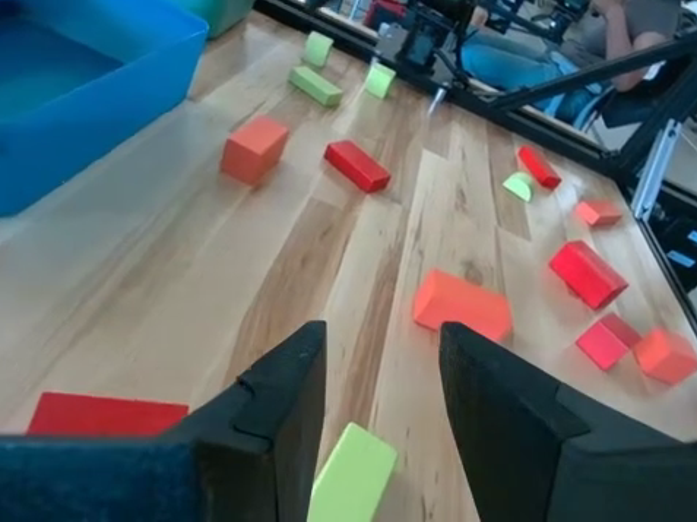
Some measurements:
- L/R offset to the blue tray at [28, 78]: 0.264 m to the left
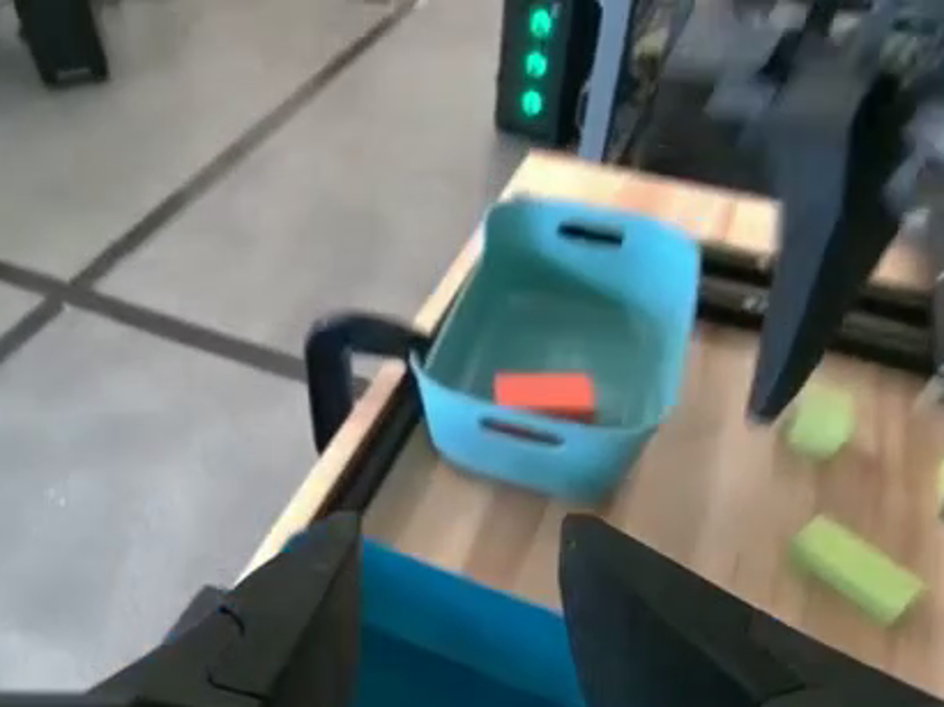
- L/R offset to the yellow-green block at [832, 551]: 0.224 m to the right
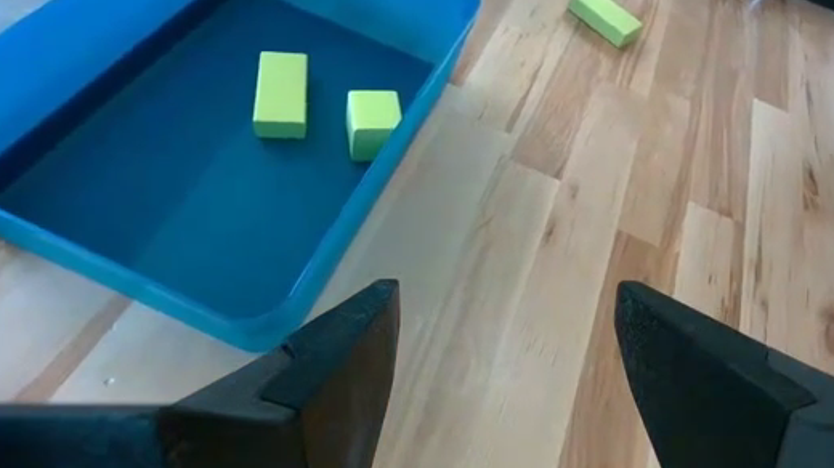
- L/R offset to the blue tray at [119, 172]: 0.205 m to the left
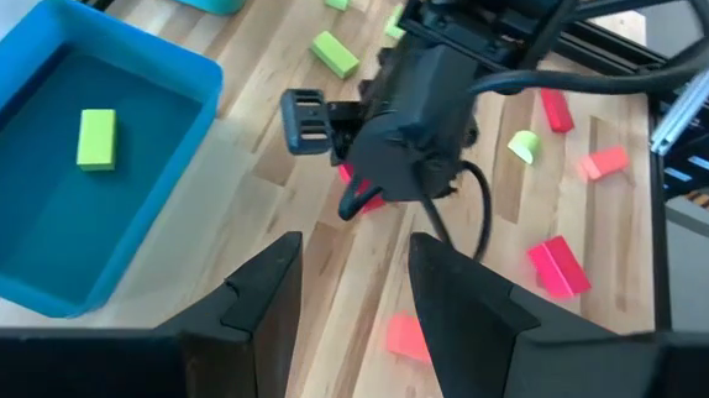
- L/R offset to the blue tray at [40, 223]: 0.270 m to the left
